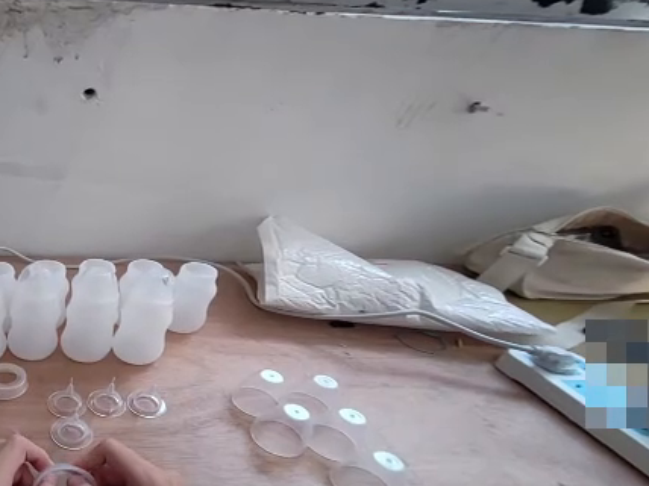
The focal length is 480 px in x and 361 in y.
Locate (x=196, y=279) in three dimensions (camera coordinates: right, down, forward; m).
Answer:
(-0.113, 0.051, 0.520)

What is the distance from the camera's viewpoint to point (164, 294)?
0.45 meters

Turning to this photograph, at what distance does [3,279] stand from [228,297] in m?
0.32

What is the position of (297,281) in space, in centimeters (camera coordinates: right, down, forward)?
(-2.4, 5.9, 62.8)

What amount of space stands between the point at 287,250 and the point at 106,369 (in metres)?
0.30

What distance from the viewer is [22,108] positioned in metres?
0.48

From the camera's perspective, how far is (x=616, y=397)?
0.90 metres

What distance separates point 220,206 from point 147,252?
131mm

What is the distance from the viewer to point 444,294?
712 millimetres

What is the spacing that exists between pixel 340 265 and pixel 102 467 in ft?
1.39

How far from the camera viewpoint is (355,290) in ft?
2.13

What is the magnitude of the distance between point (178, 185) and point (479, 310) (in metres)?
0.38

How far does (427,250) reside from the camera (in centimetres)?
90.7

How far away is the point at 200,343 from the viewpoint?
549 millimetres

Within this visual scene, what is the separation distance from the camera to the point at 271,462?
0.43 meters

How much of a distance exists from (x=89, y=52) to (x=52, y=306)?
36.8 cm

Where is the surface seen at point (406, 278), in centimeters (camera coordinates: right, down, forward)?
(8.2, 5.4, 68.4)

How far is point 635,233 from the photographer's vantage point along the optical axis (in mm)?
1035
